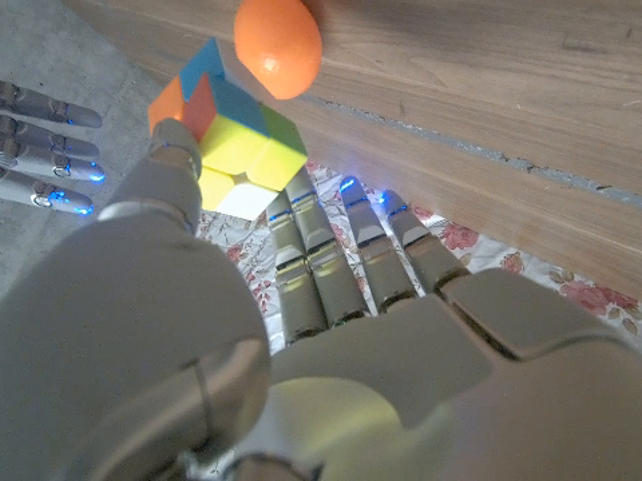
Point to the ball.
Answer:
[278,48]

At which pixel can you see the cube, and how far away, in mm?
[233,131], 117 mm

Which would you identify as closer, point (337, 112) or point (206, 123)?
point (206, 123)

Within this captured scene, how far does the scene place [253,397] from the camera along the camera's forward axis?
4.6cm

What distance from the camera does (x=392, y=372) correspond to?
0.060 metres

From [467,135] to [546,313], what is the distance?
0.271m

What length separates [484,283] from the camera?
3.00 inches

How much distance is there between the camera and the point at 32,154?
25.5 cm

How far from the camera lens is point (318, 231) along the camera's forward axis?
13.6cm

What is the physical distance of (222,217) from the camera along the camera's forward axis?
0.795 m

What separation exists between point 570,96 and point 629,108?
0.033 metres

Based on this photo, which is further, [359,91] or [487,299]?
[359,91]

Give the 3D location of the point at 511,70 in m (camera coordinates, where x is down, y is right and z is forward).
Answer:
(-0.107, 0.131, 0.198)

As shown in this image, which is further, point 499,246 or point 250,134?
point 499,246

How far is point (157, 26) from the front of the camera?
481 millimetres

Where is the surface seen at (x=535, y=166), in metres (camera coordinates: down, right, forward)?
(-0.065, 0.205, 0.272)

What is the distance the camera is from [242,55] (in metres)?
0.252

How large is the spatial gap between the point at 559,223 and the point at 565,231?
2.1cm

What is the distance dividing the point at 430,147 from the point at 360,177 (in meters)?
0.258
